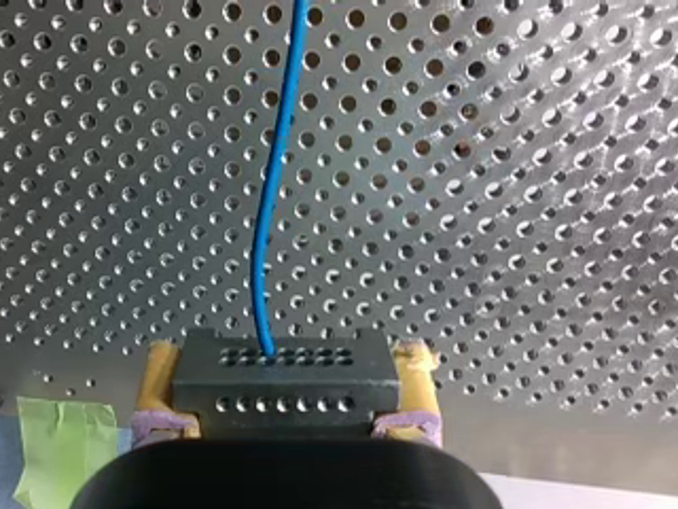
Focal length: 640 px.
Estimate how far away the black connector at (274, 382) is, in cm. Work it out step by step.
Physical size ≈ 4.2 cm
Edges: (172, 382), (397, 382)
Size in the image = 397 - 172 = 225 px
Distance = focal length · physical size / size in the image = 640 · 4.2 / 225 = 11.9 cm
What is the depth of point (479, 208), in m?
0.340
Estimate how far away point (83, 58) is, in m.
0.331
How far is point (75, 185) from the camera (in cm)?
36.7
